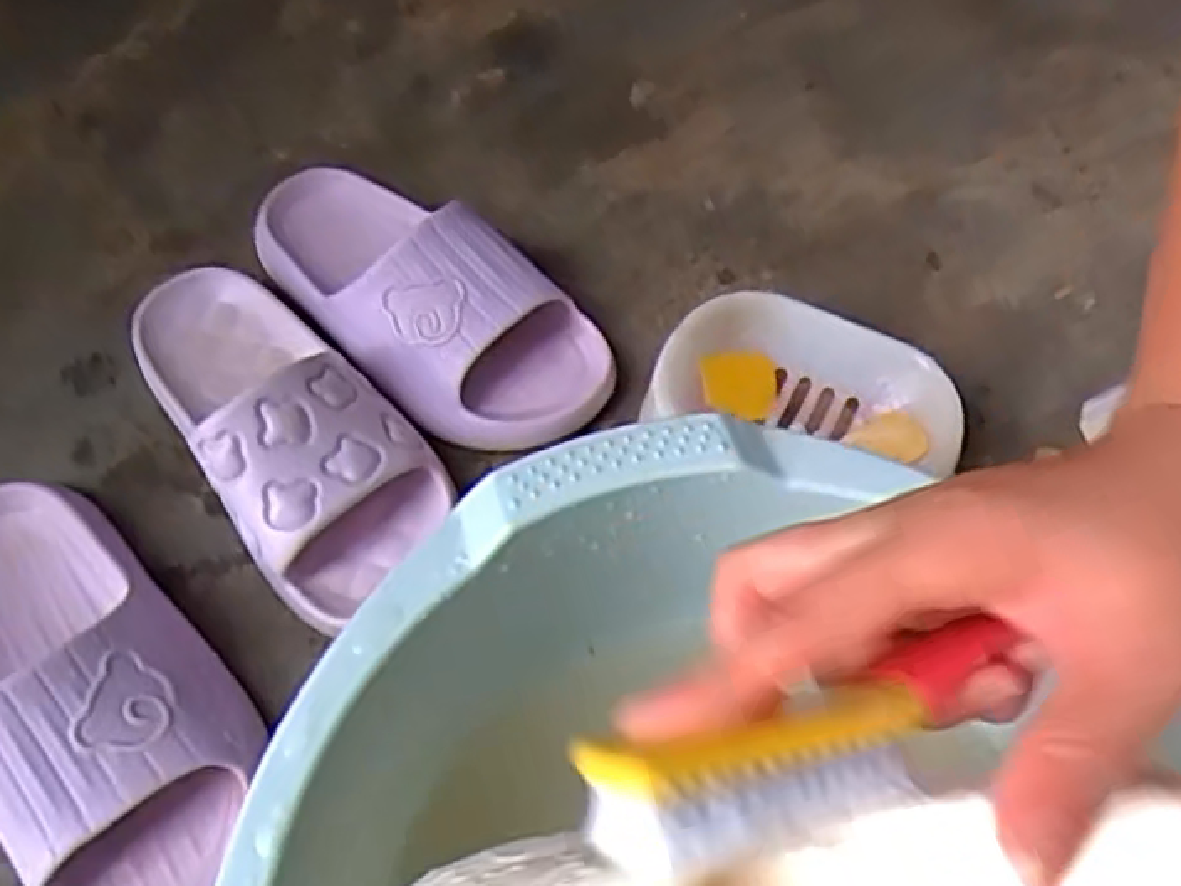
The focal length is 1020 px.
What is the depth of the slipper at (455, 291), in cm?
59.1
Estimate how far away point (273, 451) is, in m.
0.507
